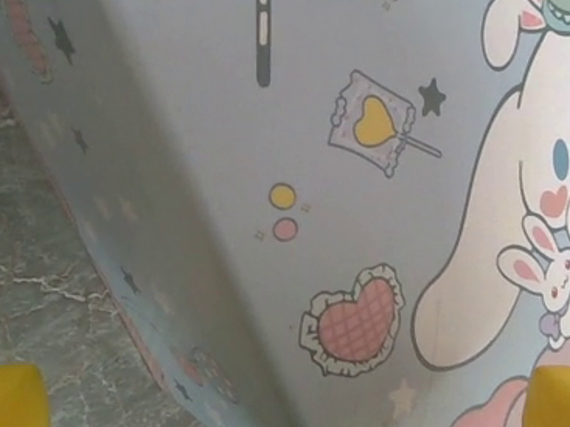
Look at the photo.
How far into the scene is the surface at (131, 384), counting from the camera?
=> About 6 inches.
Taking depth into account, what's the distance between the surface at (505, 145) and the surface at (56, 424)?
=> About 4 inches.
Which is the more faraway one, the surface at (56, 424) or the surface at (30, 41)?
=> The surface at (56, 424).
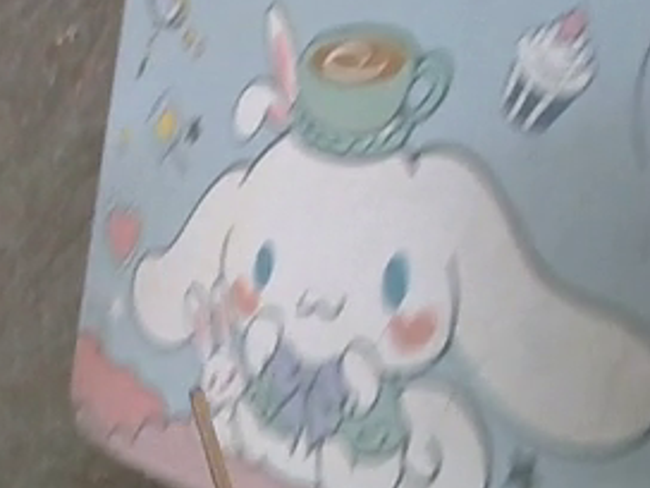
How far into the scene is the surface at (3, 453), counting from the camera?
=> About 17 inches.
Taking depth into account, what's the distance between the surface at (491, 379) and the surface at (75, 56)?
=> About 14 inches.
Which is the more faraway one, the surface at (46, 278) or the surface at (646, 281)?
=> The surface at (46, 278).
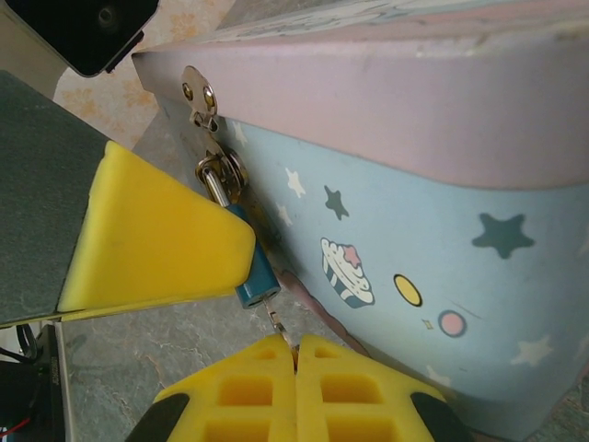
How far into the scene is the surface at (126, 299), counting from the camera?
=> About 3 inches.
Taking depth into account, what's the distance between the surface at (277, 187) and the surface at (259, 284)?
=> About 1 inch.
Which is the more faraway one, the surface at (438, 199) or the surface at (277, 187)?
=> The surface at (277, 187).
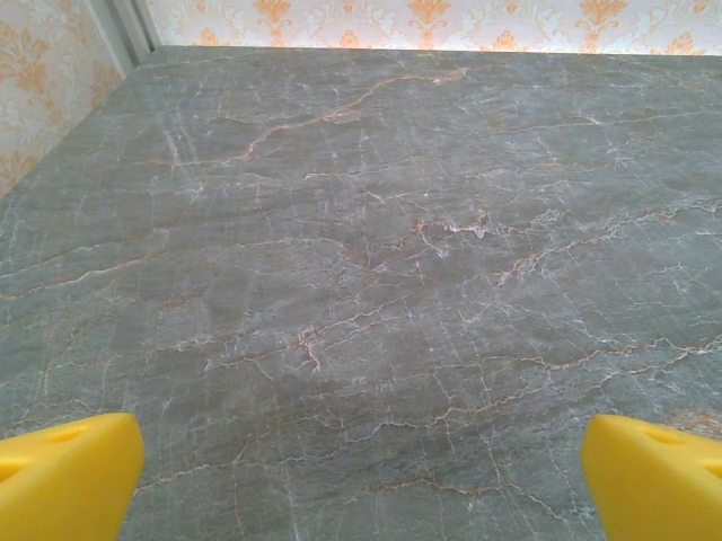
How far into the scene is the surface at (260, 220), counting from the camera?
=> About 10 inches.
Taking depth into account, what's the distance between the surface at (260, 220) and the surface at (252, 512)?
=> About 6 inches.
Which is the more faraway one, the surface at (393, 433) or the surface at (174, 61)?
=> The surface at (174, 61).
